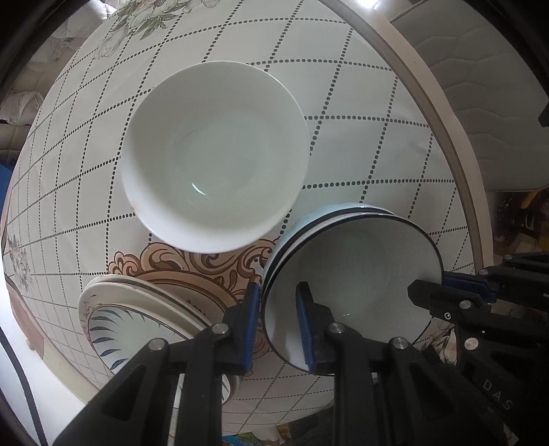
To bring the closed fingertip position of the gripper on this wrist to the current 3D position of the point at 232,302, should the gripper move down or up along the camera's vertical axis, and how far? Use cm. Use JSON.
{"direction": "down", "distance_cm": 3.2}

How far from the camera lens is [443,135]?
0.154 meters

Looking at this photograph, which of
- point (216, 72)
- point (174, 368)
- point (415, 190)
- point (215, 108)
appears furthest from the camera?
point (415, 190)

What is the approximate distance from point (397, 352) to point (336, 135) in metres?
0.157

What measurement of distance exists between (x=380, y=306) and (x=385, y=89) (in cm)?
19.5

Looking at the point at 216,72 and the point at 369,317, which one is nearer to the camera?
the point at 216,72

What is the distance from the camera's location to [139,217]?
0.109 metres

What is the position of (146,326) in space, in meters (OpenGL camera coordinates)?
(-0.133, -0.096, -0.169)

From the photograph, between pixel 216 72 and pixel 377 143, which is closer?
pixel 216 72

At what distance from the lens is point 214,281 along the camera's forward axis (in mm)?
185

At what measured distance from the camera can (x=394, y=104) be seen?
0.481 feet

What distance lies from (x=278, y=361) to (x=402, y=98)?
31.4 centimetres

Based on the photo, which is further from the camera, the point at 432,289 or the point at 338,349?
the point at 432,289

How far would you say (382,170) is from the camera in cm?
16.4

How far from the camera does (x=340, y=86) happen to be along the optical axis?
0.468 ft

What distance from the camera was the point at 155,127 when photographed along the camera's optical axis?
0.363ft

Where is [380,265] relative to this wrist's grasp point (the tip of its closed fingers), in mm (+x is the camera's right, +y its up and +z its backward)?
(79, 10, -13)

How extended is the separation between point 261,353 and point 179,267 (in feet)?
0.436

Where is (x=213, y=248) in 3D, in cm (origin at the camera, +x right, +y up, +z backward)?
(-3.6, -0.9, -11.7)

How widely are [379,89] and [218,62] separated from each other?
0.472 feet

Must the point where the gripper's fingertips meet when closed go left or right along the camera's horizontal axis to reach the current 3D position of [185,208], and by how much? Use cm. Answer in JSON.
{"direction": "left", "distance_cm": 6.9}

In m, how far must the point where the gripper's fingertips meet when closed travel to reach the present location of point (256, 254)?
0.054

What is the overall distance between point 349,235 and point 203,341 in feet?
0.372

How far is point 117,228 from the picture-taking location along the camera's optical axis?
166mm

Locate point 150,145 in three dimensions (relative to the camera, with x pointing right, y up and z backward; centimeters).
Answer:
(-8.6, 6.0, -11.6)

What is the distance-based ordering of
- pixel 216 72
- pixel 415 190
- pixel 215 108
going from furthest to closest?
pixel 415 190 → pixel 215 108 → pixel 216 72

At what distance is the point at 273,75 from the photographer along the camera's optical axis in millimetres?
139
